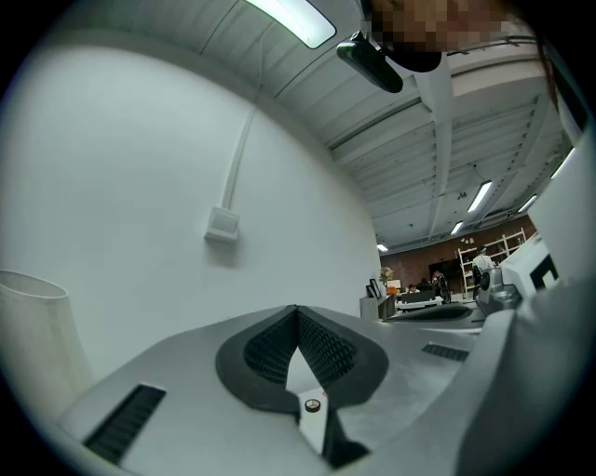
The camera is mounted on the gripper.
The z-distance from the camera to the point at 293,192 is 691 millimeters.
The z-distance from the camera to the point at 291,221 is 620 millimeters.
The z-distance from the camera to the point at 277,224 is 559 millimeters.
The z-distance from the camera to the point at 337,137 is 1256 millimeters.
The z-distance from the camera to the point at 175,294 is 259 millimeters.
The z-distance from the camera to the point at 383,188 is 2069 millimeters.
